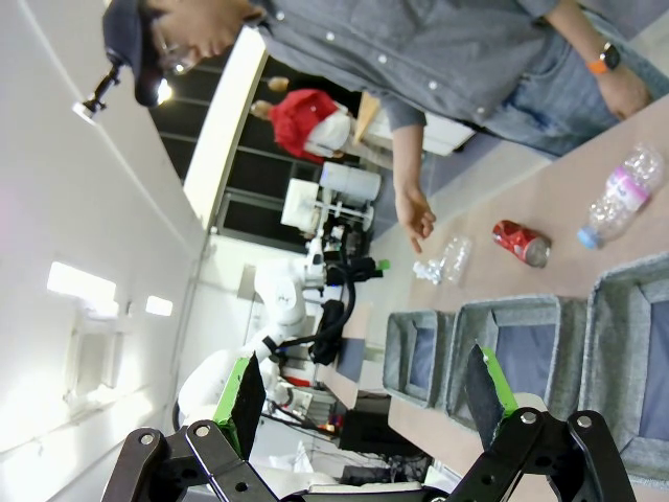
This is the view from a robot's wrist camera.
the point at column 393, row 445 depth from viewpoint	198 cm.
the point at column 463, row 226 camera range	92 cm.
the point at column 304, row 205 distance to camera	457 cm.
